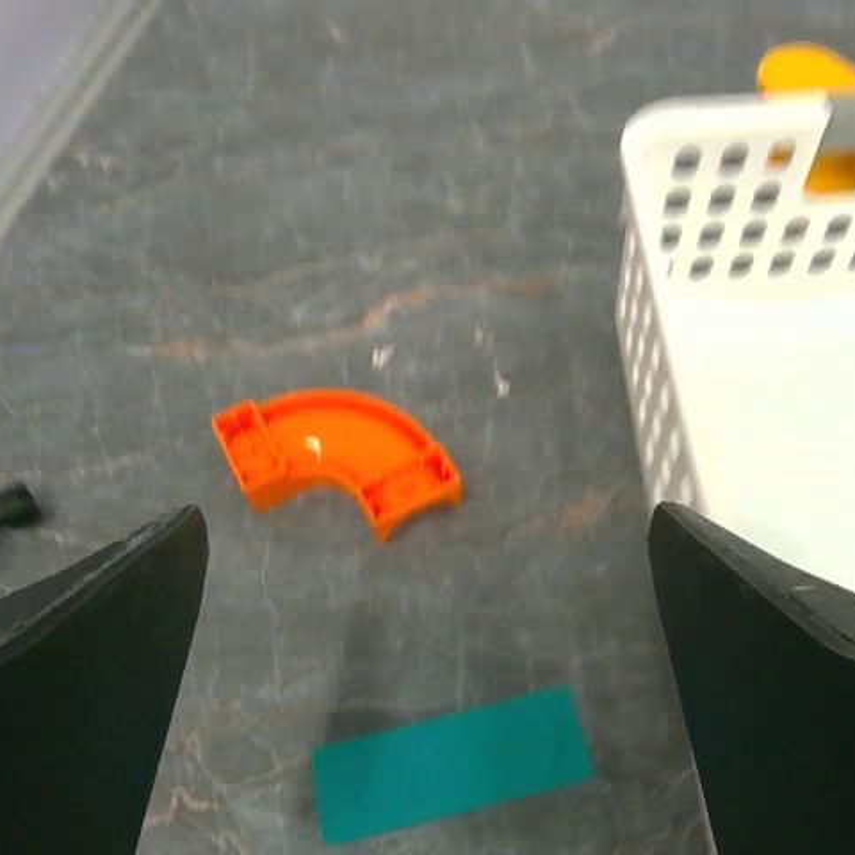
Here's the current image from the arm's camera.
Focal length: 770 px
In the wrist camera image, does the yellow block located at (800, 66) need to be moved right or left to be at the orange curved block located at (323, 437)? -> left
Does the gripper overshoot the orange curved block located at (323, 437) with its fingertips when it advances 60 mm in its pointing direction? (yes/no) -> no
In the photo, compared with the yellow block located at (800, 66), is the orange curved block located at (323, 437) down or up? -> down
